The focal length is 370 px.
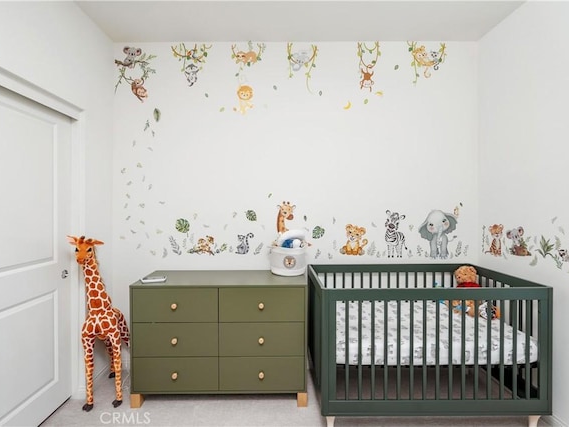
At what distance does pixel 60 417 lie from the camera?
220 centimetres

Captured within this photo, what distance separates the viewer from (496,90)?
259 cm

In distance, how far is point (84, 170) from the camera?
7.95 feet

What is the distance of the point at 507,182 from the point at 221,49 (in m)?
2.24

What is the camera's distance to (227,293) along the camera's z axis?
2.27m

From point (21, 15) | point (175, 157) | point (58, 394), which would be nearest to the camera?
point (21, 15)

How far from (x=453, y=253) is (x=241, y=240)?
1.62m

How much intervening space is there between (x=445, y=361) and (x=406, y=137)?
160cm

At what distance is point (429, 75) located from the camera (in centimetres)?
282

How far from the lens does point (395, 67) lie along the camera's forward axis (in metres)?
2.82

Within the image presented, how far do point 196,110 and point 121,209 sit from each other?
932mm

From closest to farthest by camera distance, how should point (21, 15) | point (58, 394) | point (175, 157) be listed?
point (21, 15) < point (58, 394) < point (175, 157)

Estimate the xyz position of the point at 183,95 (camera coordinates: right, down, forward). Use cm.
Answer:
(-76, -89, 283)

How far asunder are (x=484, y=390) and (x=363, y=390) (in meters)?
0.80

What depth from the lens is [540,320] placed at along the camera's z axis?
1981 millimetres

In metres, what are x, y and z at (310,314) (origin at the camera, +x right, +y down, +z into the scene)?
(0.19, 0.74, 2.75)

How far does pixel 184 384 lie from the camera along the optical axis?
228 cm

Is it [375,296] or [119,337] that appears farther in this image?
[119,337]

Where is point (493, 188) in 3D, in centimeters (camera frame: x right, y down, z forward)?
(149, -18, 265)

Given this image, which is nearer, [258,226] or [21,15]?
[21,15]

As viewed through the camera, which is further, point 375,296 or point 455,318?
point 455,318

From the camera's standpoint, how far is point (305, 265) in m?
2.60

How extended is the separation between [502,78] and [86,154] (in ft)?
9.23
